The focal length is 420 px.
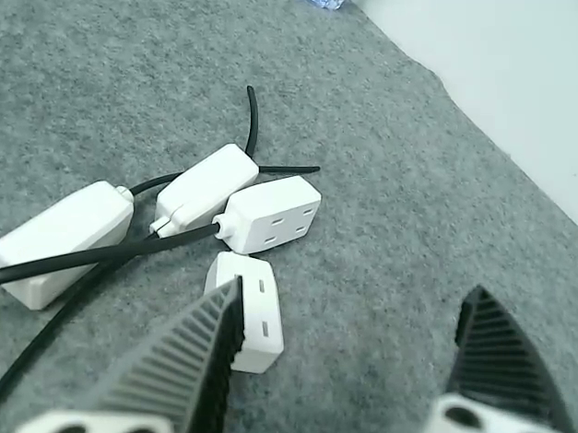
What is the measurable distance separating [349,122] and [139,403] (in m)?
0.267

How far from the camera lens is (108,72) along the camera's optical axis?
228 millimetres

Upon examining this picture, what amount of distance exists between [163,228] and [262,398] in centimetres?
8.5

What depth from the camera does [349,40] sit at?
375 mm

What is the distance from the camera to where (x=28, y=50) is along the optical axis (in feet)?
0.693

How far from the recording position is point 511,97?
0.389 metres

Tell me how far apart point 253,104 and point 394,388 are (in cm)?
18.3

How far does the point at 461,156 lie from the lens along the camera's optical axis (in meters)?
0.367

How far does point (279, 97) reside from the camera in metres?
0.289

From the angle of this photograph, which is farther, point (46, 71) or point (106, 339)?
point (46, 71)

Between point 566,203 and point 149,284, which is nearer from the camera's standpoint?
point 149,284

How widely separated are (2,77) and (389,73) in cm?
29.7

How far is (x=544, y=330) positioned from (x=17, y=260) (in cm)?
32.6

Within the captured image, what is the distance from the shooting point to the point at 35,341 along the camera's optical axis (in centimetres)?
14.6

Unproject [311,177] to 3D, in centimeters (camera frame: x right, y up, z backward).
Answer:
(1.4, 2.5, -26.2)

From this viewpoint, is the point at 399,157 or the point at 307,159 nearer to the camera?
the point at 307,159

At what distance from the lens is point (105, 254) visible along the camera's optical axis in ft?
0.489

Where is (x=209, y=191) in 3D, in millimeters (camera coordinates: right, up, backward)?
(-35, 11, -184)

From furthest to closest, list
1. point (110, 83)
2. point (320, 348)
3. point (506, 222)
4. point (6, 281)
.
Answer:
point (506, 222) → point (110, 83) → point (320, 348) → point (6, 281)

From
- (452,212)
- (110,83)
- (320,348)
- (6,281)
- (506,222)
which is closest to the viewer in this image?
(6,281)

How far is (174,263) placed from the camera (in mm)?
190

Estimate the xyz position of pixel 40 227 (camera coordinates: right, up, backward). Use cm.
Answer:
(-8.6, -0.4, -14.3)

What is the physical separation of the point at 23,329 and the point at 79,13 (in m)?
0.185
